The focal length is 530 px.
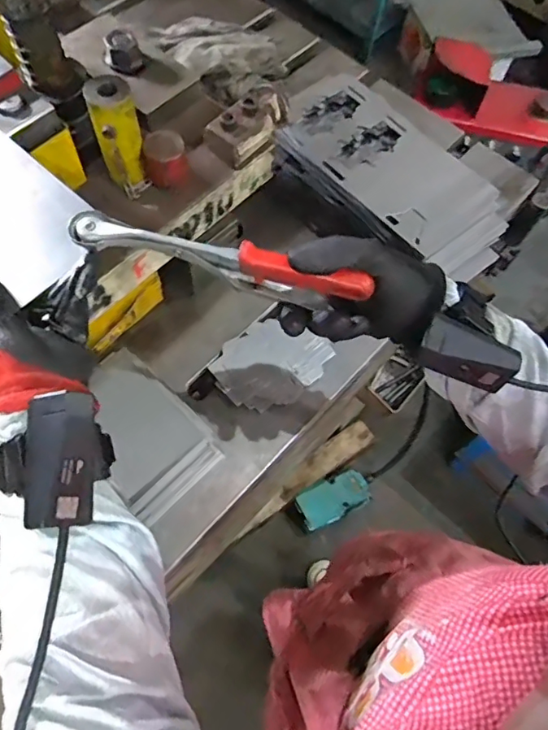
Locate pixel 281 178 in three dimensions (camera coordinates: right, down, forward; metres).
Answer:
(0.010, -0.239, 0.674)

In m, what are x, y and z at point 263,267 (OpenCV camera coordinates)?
(-0.007, -0.066, 0.355)

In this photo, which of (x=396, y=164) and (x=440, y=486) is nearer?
(x=396, y=164)

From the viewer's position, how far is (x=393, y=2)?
233.2cm

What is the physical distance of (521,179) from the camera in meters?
0.752

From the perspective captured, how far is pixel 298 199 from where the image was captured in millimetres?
680

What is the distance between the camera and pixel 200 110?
1.904 feet

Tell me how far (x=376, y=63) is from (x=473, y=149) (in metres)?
2.107

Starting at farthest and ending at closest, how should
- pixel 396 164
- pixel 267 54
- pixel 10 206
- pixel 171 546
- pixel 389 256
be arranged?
pixel 267 54 → pixel 396 164 → pixel 171 546 → pixel 10 206 → pixel 389 256

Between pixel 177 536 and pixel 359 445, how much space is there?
979 millimetres

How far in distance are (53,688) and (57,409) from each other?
0.140 m

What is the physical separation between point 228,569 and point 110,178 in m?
1.096

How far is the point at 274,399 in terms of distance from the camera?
580 mm

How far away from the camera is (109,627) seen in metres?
0.292

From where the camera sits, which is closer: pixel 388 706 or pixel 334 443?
pixel 388 706

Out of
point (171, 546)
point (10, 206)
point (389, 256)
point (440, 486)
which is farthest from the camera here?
point (440, 486)

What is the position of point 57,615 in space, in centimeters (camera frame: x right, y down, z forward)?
(-11.4, 13.2, 27.7)

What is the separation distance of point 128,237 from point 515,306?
5.958 ft

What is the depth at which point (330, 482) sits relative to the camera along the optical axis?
4.444 feet

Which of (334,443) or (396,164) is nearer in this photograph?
(396,164)

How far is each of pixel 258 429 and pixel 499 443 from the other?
0.835 ft

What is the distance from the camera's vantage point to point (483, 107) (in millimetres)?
1125

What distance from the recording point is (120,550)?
0.305 metres
